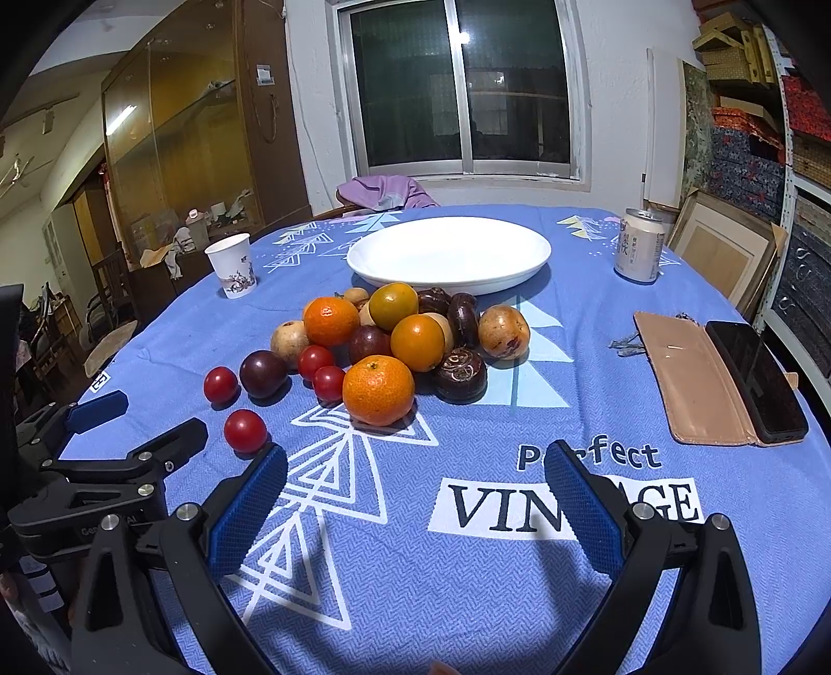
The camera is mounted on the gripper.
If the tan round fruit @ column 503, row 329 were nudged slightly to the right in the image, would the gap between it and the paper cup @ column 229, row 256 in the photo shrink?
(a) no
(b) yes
a

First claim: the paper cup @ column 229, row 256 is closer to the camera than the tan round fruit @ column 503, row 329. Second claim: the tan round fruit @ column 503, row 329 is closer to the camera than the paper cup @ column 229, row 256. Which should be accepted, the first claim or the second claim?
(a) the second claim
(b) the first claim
a

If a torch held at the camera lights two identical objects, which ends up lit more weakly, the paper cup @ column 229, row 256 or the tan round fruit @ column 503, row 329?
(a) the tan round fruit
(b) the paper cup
b

